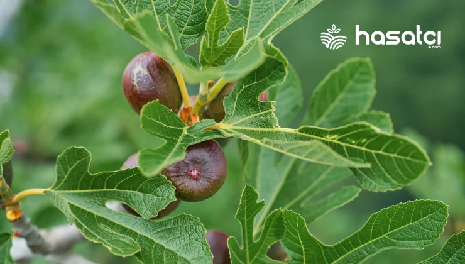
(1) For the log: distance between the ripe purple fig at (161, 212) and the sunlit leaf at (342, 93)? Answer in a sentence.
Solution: The distance from the ripe purple fig at (161, 212) to the sunlit leaf at (342, 93) is 18.7cm.
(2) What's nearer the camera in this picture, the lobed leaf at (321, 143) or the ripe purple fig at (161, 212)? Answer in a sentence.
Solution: The lobed leaf at (321, 143) and the ripe purple fig at (161, 212) differ in depth, and the closer of them is the lobed leaf.
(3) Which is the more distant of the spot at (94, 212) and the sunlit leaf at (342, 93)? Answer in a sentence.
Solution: Looking at the spot at (94, 212) and the sunlit leaf at (342, 93), the one further back is the sunlit leaf at (342, 93).
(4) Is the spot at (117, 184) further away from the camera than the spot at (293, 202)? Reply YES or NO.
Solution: NO
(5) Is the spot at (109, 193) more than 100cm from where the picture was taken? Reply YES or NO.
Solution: NO
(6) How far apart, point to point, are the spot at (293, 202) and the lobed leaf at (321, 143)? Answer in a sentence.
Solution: From the spot at (293, 202) to the lobed leaf at (321, 143) it is 19.0cm.
